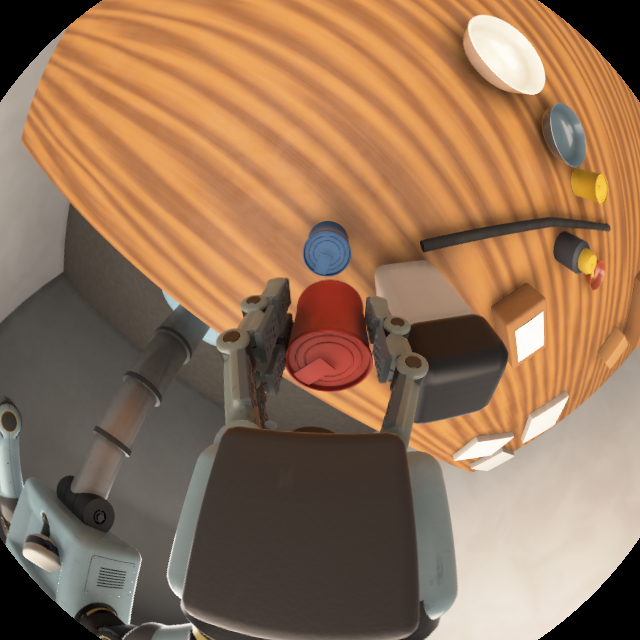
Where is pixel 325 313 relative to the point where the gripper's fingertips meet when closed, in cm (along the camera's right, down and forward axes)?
(-0.2, 0.0, -1.3)

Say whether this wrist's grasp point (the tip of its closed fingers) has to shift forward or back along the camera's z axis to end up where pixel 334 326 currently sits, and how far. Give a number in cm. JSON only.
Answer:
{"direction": "back", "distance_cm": 2.3}

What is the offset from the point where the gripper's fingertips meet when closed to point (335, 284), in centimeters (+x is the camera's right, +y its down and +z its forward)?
(0.6, -2.2, 1.6)

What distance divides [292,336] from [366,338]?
0.04 m

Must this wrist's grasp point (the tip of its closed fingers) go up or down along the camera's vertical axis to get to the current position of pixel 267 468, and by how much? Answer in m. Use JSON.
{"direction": "down", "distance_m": 0.025}

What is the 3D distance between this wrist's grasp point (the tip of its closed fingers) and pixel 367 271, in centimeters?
18.5

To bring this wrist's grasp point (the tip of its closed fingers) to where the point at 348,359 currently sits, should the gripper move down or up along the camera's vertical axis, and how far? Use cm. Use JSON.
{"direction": "down", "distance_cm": 2.6}

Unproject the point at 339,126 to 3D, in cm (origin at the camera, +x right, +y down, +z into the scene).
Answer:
(2.2, -22.3, 20.4)

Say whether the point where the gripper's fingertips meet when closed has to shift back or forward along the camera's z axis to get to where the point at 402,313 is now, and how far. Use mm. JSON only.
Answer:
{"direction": "forward", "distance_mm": 53}

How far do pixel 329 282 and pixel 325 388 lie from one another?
7.3 cm

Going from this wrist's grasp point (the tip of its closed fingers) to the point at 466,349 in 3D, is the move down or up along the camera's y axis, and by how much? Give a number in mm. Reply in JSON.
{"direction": "down", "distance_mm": 23}

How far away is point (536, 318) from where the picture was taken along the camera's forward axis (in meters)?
0.26

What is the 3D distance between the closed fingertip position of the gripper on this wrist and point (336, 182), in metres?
0.19

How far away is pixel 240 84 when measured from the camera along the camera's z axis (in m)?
0.17

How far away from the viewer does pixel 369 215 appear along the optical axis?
0.872 ft

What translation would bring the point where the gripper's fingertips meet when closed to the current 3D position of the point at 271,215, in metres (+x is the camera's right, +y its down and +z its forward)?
(-0.067, -0.130, 0.127)

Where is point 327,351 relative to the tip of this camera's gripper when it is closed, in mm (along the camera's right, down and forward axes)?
(-1, 21, -14)

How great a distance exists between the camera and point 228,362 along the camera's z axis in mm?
86

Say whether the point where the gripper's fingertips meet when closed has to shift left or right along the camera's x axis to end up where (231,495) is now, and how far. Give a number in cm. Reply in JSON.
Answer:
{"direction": "left", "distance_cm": 1.8}
